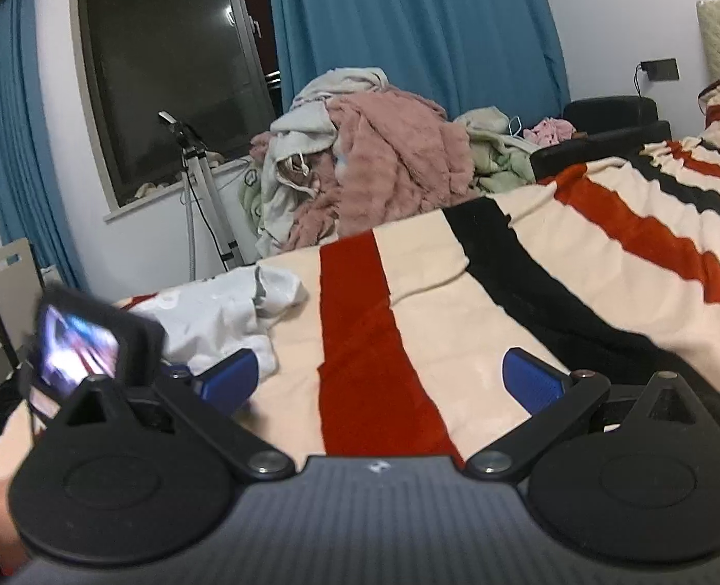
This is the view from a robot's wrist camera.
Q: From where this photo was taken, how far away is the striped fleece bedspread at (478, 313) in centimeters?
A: It's about 38.3 centimetres away.
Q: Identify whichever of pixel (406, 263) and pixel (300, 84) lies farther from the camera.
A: My answer is pixel (300, 84).
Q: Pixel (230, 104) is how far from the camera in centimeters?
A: It's roughly 157.5 centimetres from the lens.
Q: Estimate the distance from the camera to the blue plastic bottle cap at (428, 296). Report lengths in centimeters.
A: I can't tell, because I don't see any blue plastic bottle cap.
